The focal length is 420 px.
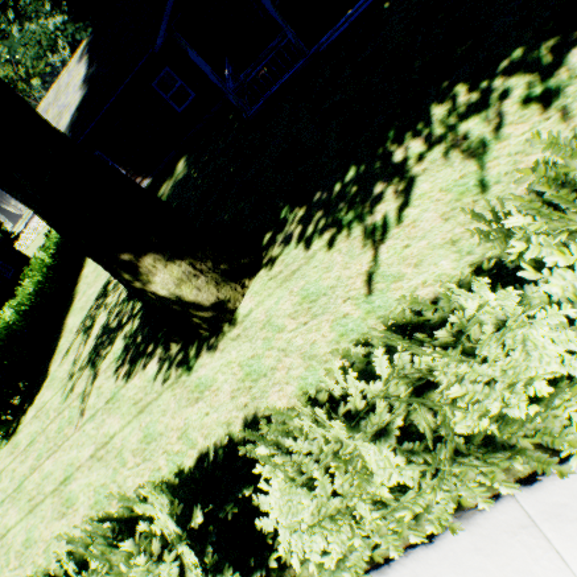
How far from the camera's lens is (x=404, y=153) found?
7.22 m

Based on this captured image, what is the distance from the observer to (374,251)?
20.8 ft

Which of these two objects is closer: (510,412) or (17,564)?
(510,412)

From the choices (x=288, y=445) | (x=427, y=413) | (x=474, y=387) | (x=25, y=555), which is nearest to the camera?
(x=474, y=387)

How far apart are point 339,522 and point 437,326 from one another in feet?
6.49

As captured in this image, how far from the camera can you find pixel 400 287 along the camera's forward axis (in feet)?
18.4

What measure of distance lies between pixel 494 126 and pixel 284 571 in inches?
243

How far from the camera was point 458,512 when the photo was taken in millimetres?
3616

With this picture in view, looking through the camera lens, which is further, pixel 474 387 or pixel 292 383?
pixel 292 383

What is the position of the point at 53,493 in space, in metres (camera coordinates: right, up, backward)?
(-5.23, -4.54, -8.80)

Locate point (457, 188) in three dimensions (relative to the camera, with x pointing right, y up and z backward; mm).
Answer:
(2224, 1340, -5953)

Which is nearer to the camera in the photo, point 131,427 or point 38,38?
point 131,427

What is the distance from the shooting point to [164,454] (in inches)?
272

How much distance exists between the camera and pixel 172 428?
718cm

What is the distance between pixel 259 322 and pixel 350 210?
2.46m

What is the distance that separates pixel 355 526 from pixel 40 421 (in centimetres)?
1152

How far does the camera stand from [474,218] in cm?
391

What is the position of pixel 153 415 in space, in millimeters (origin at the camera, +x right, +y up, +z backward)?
(-2609, -2433, -7834)

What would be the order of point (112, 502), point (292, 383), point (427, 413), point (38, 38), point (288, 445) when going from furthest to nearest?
point (38, 38) → point (112, 502) → point (292, 383) → point (288, 445) → point (427, 413)

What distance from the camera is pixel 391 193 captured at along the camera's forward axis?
6847 mm

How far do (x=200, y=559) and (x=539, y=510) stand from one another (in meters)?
2.96

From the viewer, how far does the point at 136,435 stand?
784 centimetres

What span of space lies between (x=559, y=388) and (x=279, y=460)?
2.39 meters
